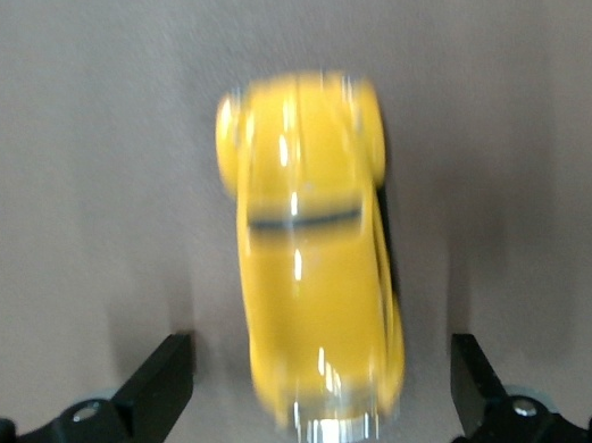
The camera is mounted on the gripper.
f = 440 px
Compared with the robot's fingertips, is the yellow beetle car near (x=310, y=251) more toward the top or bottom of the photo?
top
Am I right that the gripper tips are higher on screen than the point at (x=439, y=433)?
yes
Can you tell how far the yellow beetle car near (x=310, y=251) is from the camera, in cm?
11.5 centimetres
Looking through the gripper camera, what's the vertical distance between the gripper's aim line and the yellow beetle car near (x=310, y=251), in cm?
4.6 centimetres up
